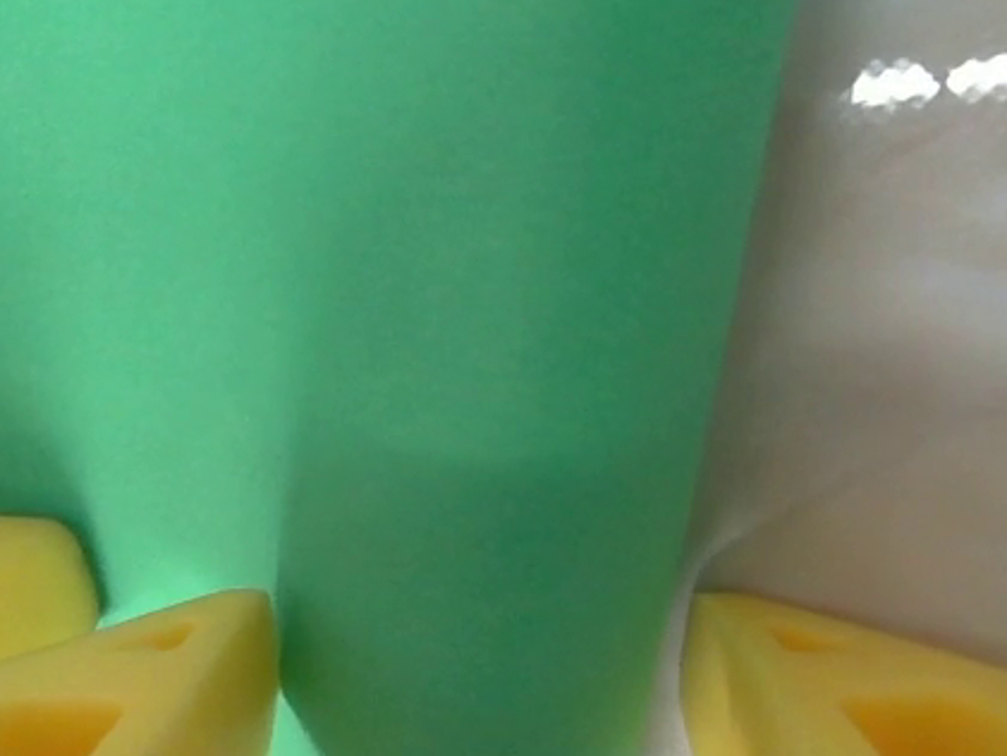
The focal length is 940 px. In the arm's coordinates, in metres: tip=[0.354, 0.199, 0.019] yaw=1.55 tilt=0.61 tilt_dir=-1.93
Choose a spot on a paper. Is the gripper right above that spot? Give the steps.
Paper: at (357, 175)
Going straight down, the gripper lands at: (485, 633)
Offset right in the image ~ -0.005 m
Offset up in the image ~ 0.047 m
Image right, in the arm's axes = (cos(yaw), sin(yaw)) = (cos(1.55), sin(1.55)) = (0.021, 1.000)
Image up, in the arm's axes = (-sin(yaw), cos(yaw)) = (-1.000, 0.021)
Move = offset right * image right + offset up * image up = -0.005 * (0.021, 1.000) + 0.047 * (-1.000, 0.021) = (-0.047, -0.004) m
Target = tip + move = (0.354, 0.199) + (-0.047, -0.004) = (0.307, 0.195) m
Distance to move = sqrt((-0.047)**2 + (-0.004)**2) = 0.047 m
Lined up (within 0.02 m)? 0.047 >= 0.02, so no
